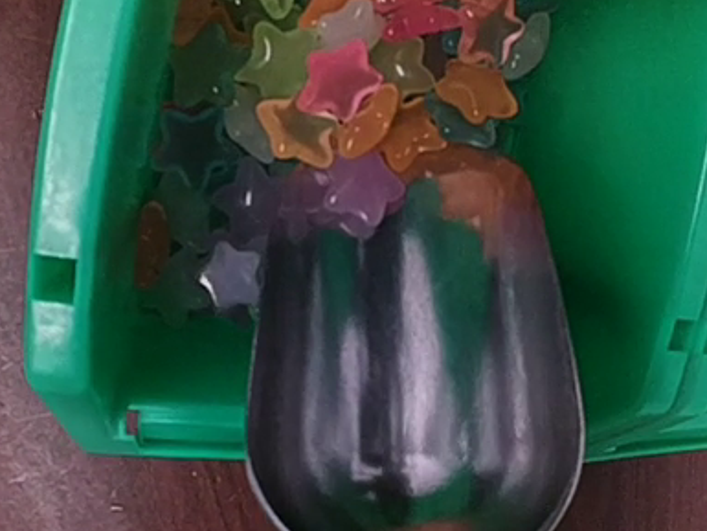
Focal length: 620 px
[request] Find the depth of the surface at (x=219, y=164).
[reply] roughly 0.136 m
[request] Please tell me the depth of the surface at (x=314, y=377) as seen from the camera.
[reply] roughly 0.101 m
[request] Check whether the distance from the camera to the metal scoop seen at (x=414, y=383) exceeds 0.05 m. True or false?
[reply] true
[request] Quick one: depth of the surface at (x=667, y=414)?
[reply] roughly 0.117 m
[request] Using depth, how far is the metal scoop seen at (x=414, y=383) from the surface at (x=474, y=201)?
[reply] roughly 0.036 m
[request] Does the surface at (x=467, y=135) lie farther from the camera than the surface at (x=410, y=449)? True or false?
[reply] true
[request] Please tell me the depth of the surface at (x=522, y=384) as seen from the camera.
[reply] roughly 0.099 m
